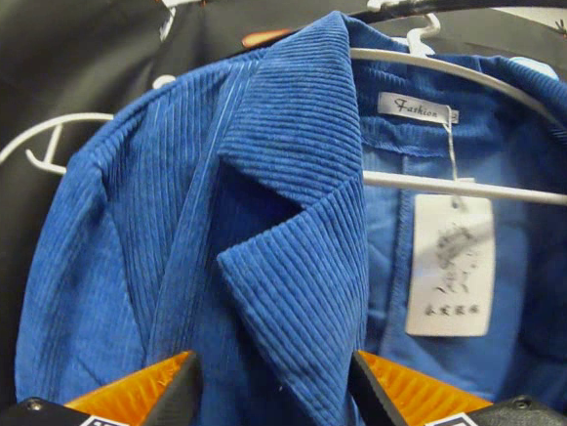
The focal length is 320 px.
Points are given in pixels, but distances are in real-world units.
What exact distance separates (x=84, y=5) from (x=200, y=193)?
885 millimetres

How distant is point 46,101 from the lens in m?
0.508

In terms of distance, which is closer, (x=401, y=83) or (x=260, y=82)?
(x=260, y=82)

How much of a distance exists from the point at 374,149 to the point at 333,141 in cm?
6.3

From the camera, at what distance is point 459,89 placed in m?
0.180

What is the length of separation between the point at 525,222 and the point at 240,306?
0.646 feet

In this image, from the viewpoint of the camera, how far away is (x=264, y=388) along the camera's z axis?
121mm

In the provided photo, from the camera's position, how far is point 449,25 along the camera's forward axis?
70.9 centimetres

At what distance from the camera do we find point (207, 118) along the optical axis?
13.3 centimetres

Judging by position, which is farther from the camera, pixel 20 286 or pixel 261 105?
pixel 20 286

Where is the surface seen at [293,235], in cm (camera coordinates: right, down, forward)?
(0.4, 1.0, 11.8)

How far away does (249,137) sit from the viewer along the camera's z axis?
12.5cm

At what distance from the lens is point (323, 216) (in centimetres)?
12.1

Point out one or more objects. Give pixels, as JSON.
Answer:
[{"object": "white hanger", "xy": [487, 191]}]

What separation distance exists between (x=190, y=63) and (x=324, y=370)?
3.291 ft

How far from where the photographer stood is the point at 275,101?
131 mm

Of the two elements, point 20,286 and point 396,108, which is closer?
point 396,108

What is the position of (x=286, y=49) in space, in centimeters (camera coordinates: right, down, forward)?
(0.2, -9.7, 14.2)
